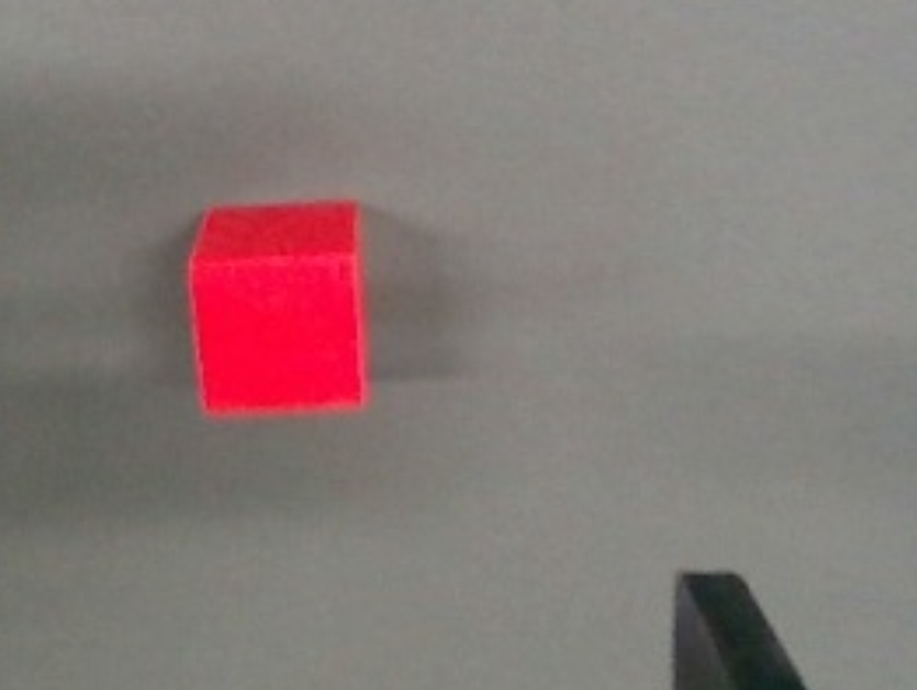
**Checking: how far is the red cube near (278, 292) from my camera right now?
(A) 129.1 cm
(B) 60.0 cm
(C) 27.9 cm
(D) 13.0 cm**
C

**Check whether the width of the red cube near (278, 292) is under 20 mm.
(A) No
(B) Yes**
A

